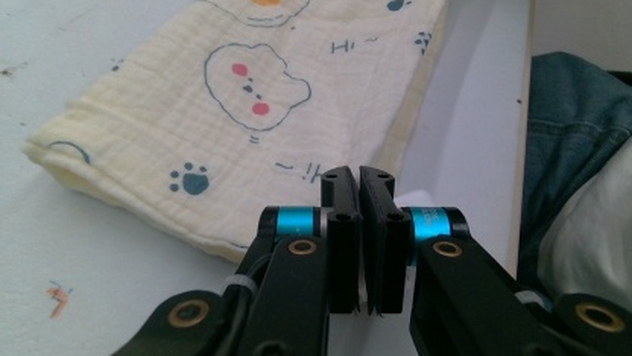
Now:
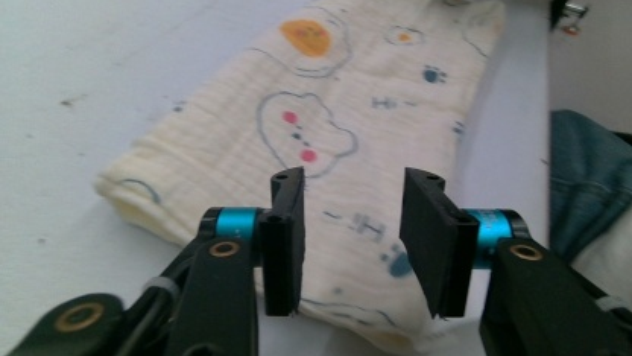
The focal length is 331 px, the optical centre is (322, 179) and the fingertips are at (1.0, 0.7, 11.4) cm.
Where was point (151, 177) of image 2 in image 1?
[82, 137]
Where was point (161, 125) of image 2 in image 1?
[96, 85]
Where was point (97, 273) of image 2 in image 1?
[40, 242]
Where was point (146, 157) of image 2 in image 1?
[79, 118]
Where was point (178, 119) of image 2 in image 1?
[115, 78]
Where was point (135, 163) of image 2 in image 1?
[66, 125]
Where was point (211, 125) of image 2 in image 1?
[151, 82]
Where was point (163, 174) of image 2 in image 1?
[96, 134]
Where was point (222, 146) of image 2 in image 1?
[163, 103]
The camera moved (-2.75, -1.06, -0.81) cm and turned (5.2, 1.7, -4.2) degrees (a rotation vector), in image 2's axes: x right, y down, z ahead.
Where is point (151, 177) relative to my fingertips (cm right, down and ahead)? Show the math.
Same point in image 1: (82, 137)
Lens distortion: small
Without the rotation = (82, 137) rotated by (-5.2, -1.7, 4.2) degrees = (72, 149)
Parallax in x = 72 − 151 = -79 px
Pixels from centre = 72 − 322 = -250 px
Depth = (focal length × move right − pixels from centre × move ahead) / parallax = (331 × (-2.75) − (-250) × (-0.81)) / (-79) = (-910.25 − 202.5) / (-79) = -1112.75 / (-79) = 14.1 cm
Right of the camera = (x − centre x) × depth / focal length = (151 − 322) × 14.1 / 331 = -7.3 cm
Down from the camera = (y − centre y) × depth / focal length = (177 − 179) × 14.1 / 331 = -0.1 cm
Offset = (right, down, depth) − fingertips = (-7.3, -0.1, 14.1) − (1.0, 0.7, 11.4) = (-8.3, -0.8, 2.7) cm
If I closed now, would that point be between the fingertips? no
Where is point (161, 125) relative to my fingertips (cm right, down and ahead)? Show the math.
Same point in image 1: (96, 85)
Lens distortion: small
Without the rotation = (96, 85) rotated by (-5.2, -1.7, 4.2) degrees = (93, 99)
Parallax in x = 93 − 161 = -68 px
Pixels from centre = 93 − 322 = -229 px
Depth = (focal length × move right − pixels from centre × move ahead) / parallax = (331 × (-2.75) − (-229) × (-0.81)) / (-68) = (-910.25 − 185.49) / (-68) = -1095.74 / (-68) = 16.1 cm
Right of the camera = (x − centre x) × depth / focal length = (161 − 322) × 16.1 / 331 = -7.8 cm
Down from the camera = (y − centre y) × depth / focal length = (125 − 179) × 16.1 / 331 = -2.6 cm
Offset = (right, down, depth) − fingertips = (-7.8, -2.6, 16.1) − (1.0, 0.7, 11.4) = (-8.8, -3.3, 4.7) cm
If I closed now, would that point be between the fingertips? no
